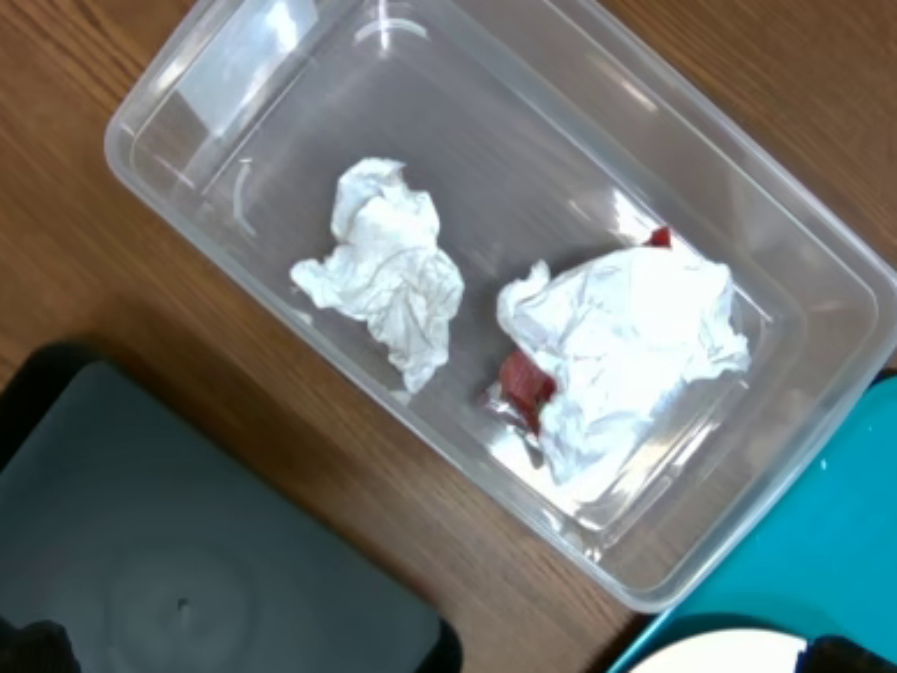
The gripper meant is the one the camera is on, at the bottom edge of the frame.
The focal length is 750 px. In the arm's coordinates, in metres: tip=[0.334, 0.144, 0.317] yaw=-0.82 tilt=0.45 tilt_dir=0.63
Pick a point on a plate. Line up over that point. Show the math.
Plate: at (727, 664)
Where the gripper would land: (404, 453)
Error right in the picture ≈ 0.181 m
Error up in the picture ≈ -0.115 m
Picture right, in the arm's axes = (cos(yaw), sin(yaw)) = (cos(-0.82), sin(-0.82)) = (0.682, -0.731)
Picture up, in the arm's axes = (-sin(yaw), cos(yaw)) = (0.731, 0.682)
Move = error right * picture right + error up * picture up = 0.181 * (0.682, -0.731) + (-0.115) * (0.731, 0.682) = (0.039, -0.211) m
Goal = tip + move = (0.334, 0.144) + (0.039, -0.211) = (0.373, -0.067) m
Length of the move = sqrt(0.039^2 + (-0.211)^2) = 0.215 m
Lined up before the move (within 0.02 m)? 0.215 >= 0.02, so no
